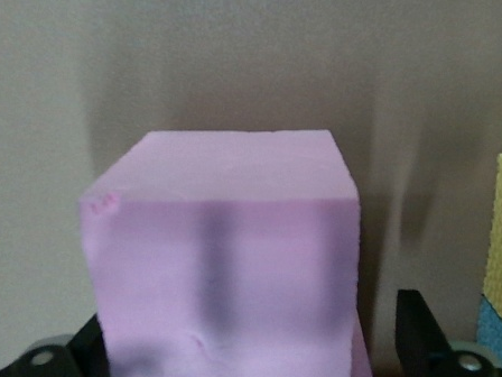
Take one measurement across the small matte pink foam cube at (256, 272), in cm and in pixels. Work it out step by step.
Physical size: about 6.0 cm
Edge pixels: (89, 272), (358, 272)
Size in pixels = 358 - 89 = 269 px
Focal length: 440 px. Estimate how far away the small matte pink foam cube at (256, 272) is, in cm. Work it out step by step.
Distance from the camera = focal length * physical size / size in pixels = 440 * 6.0 / 269 = 9.8 cm
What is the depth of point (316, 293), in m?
0.099
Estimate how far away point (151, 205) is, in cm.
9.2
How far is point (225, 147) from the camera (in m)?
0.131
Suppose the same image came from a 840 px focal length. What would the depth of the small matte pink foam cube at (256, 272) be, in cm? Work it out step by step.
Distance from the camera = focal length * physical size / size in pixels = 840 * 6.0 / 269 = 18.7 cm
